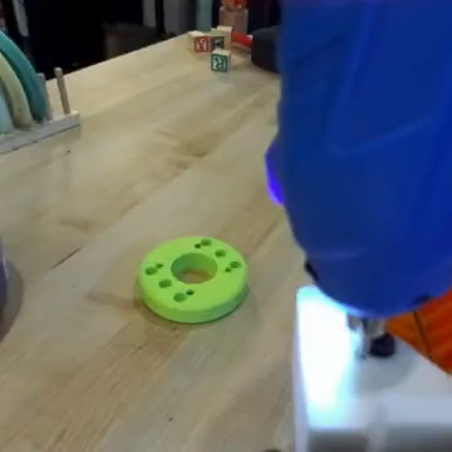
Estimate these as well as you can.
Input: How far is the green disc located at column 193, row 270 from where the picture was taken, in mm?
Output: 397 mm.
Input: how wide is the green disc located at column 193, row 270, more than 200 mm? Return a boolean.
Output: False
